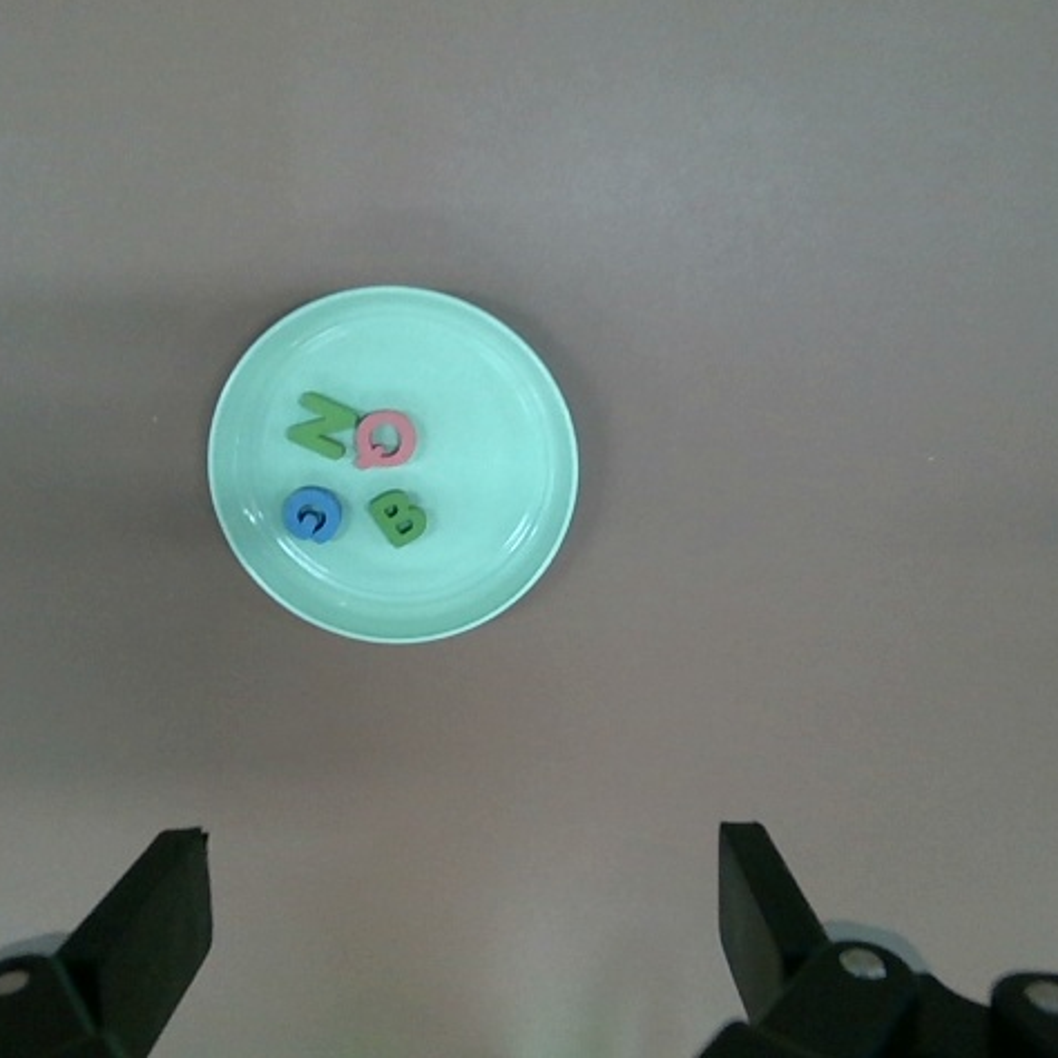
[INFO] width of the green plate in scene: 19.5 cm
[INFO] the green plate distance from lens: 49.3 cm
